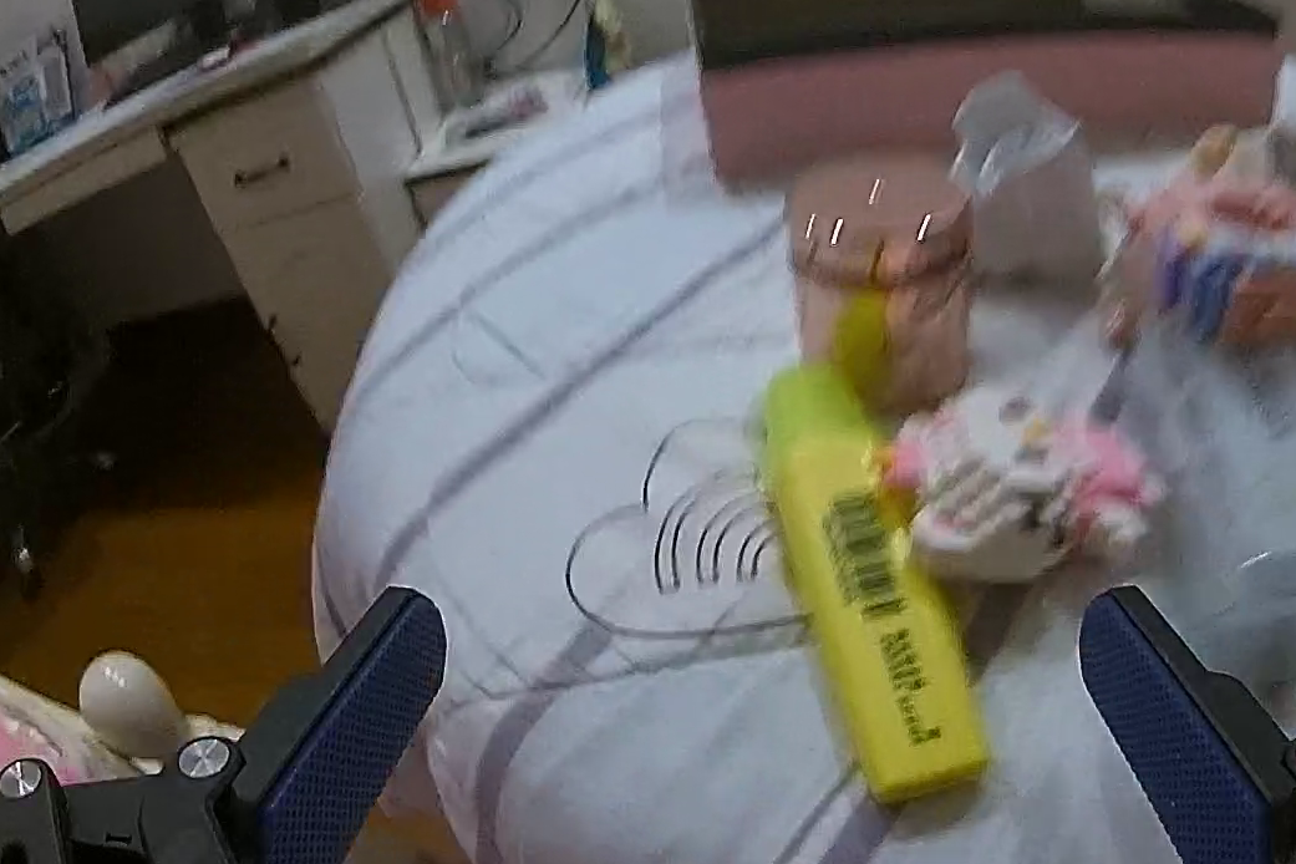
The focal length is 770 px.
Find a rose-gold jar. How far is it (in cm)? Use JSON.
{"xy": [874, 228], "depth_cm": 15.6}
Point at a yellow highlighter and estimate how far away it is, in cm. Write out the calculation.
Location: (882, 621)
Edges: (802, 604), (913, 561)
Size in pixels = sqrt((913 - 802)^2 + (604 - 561)^2) = 119 px
Real size: about 2.0 cm
Depth = focal length * real size / size in pixels = 770 * 2.0 / 119 = 12.9 cm
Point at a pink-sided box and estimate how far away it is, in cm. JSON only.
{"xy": [860, 42], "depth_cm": 27.0}
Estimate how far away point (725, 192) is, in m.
0.272
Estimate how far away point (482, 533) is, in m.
0.157
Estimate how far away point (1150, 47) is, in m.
0.279
